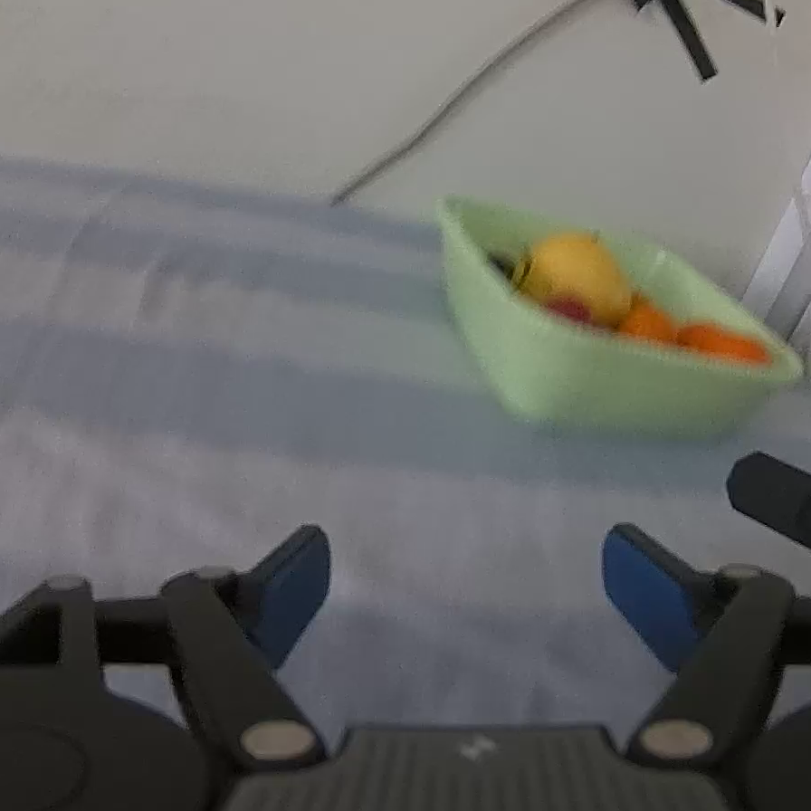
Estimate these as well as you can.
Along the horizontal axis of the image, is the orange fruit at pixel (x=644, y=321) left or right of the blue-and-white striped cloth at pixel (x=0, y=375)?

right

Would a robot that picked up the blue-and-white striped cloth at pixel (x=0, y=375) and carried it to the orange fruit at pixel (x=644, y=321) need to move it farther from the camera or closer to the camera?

farther

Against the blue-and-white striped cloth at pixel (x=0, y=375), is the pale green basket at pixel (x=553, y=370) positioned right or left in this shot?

right

